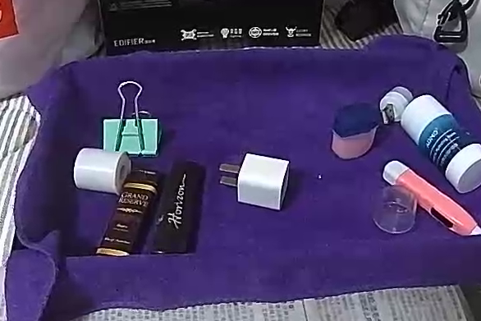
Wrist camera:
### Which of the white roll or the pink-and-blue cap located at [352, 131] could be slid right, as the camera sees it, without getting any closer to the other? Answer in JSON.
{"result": "the pink-and-blue cap"}

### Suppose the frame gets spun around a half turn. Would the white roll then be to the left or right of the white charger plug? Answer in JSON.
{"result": "right"}

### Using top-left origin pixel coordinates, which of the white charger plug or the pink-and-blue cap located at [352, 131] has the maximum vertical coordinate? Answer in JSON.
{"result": "the white charger plug"}

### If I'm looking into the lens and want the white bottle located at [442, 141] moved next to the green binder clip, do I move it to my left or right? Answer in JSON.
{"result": "right"}

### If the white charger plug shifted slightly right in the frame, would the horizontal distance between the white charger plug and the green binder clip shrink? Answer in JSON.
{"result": "no"}

